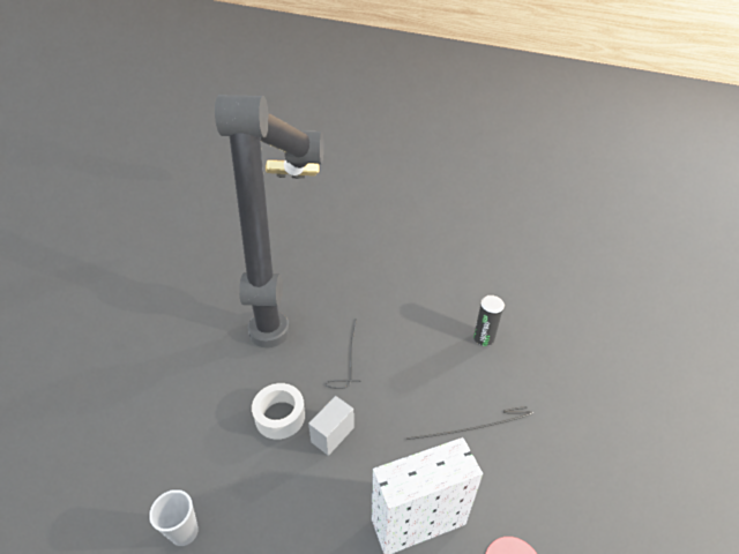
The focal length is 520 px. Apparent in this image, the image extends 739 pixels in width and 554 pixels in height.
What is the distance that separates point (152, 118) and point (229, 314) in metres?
1.231

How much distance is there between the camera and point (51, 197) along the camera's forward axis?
1.752 m

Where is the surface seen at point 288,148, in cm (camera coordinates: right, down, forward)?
(-18.1, -28.6, 115.1)

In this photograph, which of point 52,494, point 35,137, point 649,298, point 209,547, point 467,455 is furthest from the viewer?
point 35,137

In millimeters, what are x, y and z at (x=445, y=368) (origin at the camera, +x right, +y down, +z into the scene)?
(182, 221, 1250)

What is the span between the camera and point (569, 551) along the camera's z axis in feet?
3.126

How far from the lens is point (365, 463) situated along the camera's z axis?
3.522 ft

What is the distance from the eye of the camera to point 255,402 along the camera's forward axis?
3.682 ft

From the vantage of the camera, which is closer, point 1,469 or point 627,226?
point 1,469

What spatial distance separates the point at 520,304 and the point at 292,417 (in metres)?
0.688

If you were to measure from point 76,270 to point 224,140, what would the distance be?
807 mm

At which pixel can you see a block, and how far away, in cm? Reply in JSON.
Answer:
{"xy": [331, 425], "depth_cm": 105.1}

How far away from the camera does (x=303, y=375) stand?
1232mm

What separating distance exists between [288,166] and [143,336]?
0.567 m

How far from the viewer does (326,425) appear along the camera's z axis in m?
1.051

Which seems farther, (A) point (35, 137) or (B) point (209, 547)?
(A) point (35, 137)

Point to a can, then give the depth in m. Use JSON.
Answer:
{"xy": [487, 320], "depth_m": 1.231}

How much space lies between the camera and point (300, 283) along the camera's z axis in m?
1.460

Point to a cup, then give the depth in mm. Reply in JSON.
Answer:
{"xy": [173, 515], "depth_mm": 963}

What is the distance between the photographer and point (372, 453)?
109.0 centimetres
